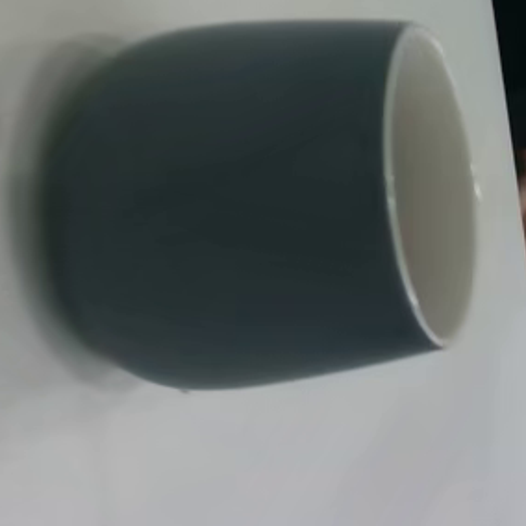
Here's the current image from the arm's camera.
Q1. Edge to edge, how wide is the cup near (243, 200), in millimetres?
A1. 110 millimetres.

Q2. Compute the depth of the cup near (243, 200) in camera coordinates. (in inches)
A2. 9.5 inches.

